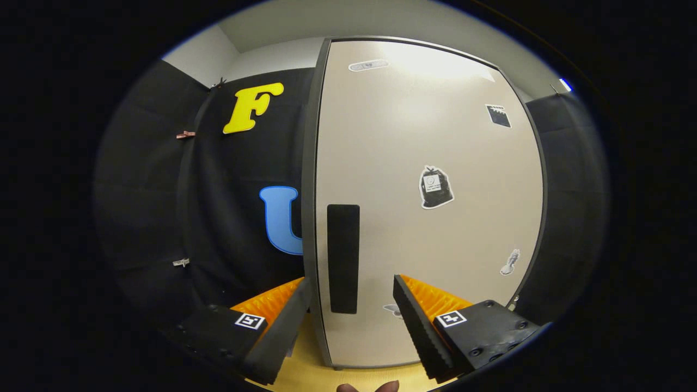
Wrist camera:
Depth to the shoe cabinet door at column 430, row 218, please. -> about 18.9 centimetres
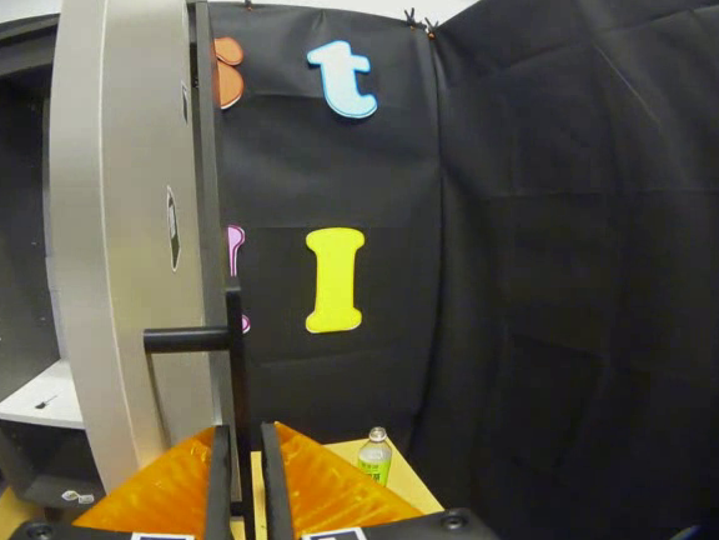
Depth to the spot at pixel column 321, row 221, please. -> about 106.1 centimetres
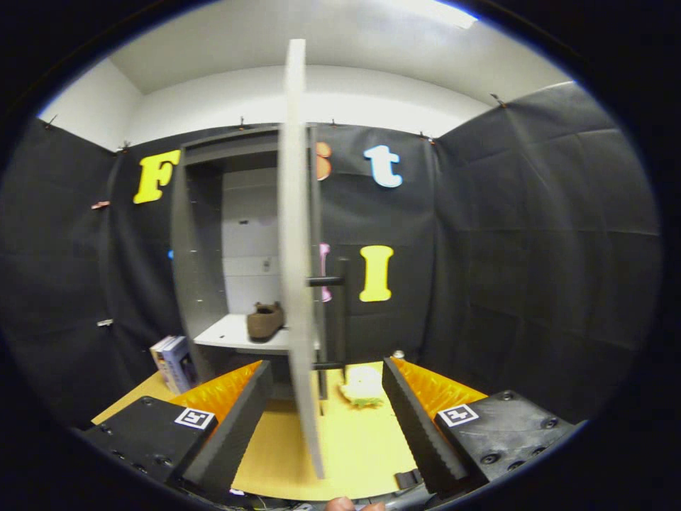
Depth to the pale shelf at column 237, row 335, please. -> about 56.6 centimetres
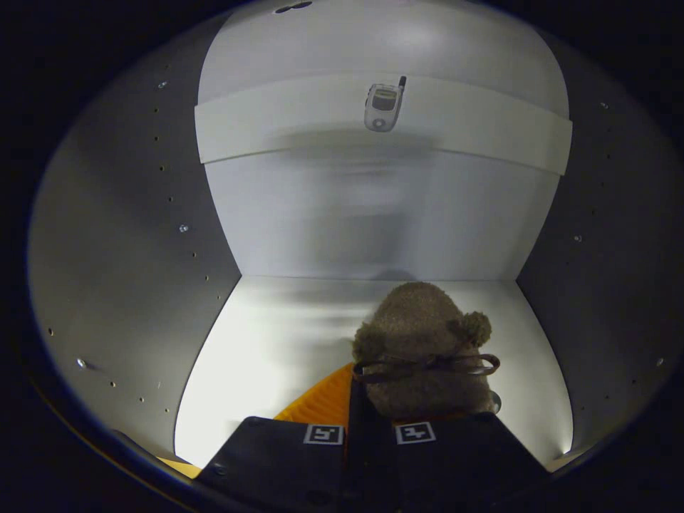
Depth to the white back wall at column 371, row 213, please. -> about 20.7 centimetres
